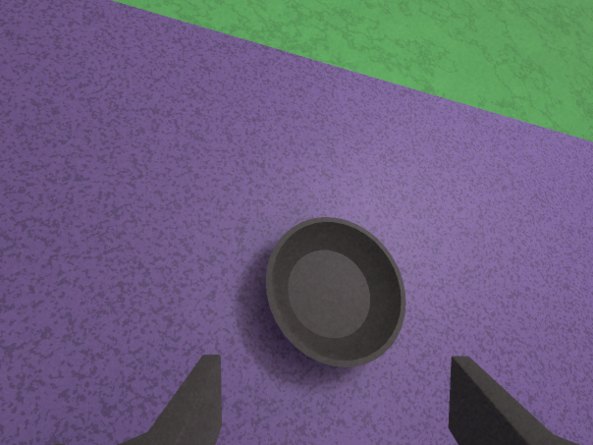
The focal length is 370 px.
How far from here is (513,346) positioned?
0.770 ft

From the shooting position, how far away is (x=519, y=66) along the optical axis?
2072mm

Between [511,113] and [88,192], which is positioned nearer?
[88,192]

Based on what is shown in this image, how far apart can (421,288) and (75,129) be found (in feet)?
0.717

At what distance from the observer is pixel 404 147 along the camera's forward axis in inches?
10.99

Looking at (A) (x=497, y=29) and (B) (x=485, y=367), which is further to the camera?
(A) (x=497, y=29)

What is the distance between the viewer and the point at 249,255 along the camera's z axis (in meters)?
0.203

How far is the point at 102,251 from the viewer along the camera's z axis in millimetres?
180

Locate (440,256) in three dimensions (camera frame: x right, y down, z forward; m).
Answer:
(0.096, 0.023, 0.246)

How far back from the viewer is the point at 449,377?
211mm

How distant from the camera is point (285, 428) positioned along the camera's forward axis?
17.3cm

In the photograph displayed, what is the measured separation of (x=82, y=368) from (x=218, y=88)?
177 millimetres

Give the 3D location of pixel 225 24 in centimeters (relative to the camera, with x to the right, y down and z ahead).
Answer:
(-27.7, -77.3, 145.0)

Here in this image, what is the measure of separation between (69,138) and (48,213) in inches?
1.76

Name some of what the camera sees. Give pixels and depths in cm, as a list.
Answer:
- bowl [336, 292]: 20.6 cm

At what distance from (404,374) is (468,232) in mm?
117

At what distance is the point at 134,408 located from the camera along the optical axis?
0.158 m

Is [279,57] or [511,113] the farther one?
[511,113]
